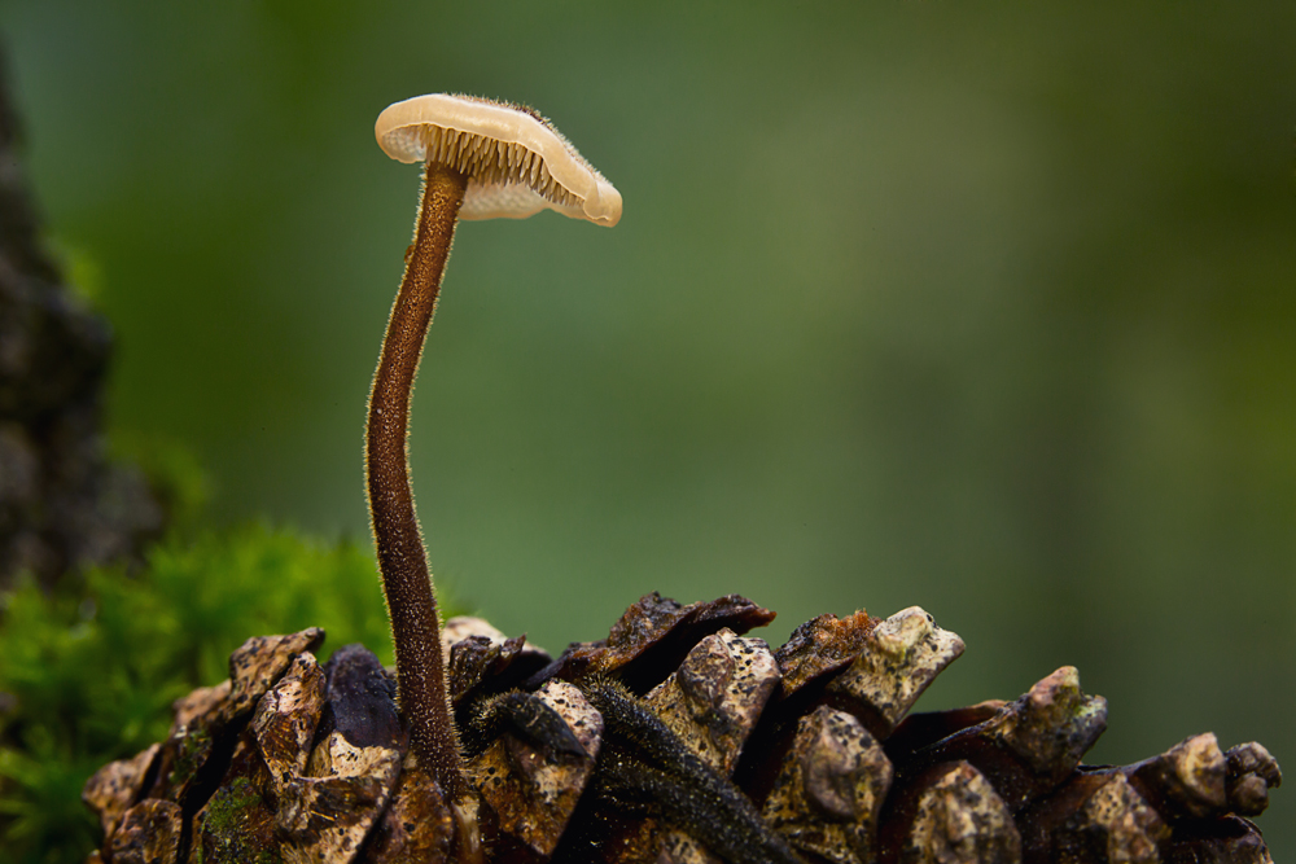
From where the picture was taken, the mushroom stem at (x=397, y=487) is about 58 mm away.
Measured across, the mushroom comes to 16 mm.
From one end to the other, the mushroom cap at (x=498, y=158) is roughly 16 mm.
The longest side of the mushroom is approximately 45 mm.
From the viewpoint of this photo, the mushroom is 61 mm away.
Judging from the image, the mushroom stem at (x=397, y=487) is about 39 mm long.
